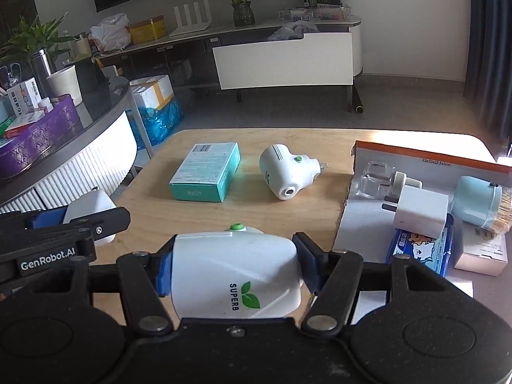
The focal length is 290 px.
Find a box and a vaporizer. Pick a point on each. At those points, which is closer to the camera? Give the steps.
Box: at (206, 177), depth ≈ 36.2 cm
Vaporizer: at (284, 176), depth ≈ 32.5 cm
Compare the depths: 32.5 < 36.2
Closer to the camera: vaporizer
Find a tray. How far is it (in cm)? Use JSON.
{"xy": [429, 157], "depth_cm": 29.4}
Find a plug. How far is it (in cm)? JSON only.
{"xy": [420, 211], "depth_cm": 21.4}
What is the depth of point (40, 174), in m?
0.454
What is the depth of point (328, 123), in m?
1.249
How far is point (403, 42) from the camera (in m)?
1.275
